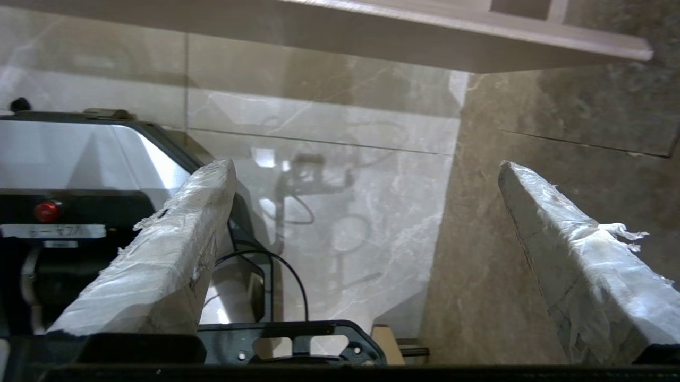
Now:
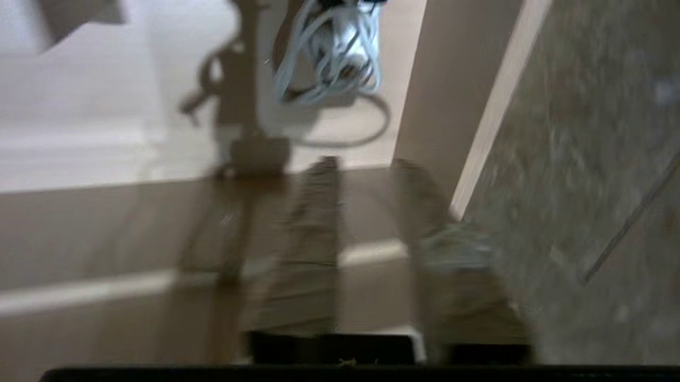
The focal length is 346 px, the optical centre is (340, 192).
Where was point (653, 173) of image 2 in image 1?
out of view
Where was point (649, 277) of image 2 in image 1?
out of view
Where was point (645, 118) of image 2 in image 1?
out of view
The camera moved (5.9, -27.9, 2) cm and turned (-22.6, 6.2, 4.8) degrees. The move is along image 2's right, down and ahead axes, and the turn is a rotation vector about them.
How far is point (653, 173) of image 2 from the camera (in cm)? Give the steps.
Match in image 1: out of view, so can't triangulate
Estimated depth ~ 21.7 cm
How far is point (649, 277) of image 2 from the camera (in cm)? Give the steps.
Match in image 1: out of view, so can't triangulate
Estimated depth ~ 22.5 cm
